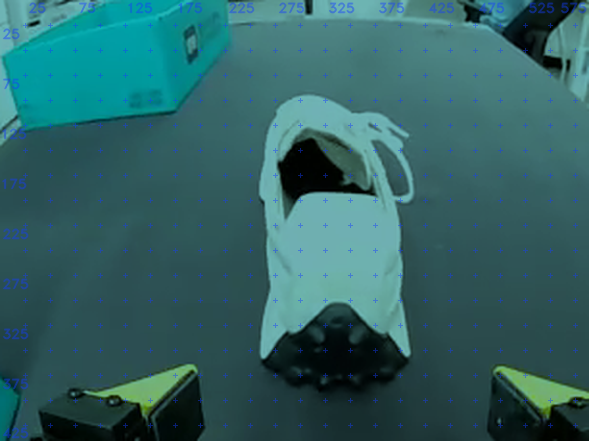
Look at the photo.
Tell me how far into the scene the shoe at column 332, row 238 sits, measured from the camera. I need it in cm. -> 17.4 cm
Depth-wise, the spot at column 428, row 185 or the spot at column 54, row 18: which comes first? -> the spot at column 428, row 185
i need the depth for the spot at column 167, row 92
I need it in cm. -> 52.3 cm
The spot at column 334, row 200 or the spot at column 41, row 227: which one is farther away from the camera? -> the spot at column 41, row 227
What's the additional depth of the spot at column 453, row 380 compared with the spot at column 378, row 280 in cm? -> 4.0 cm
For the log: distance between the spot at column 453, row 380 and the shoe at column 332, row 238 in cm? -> 13.0 cm
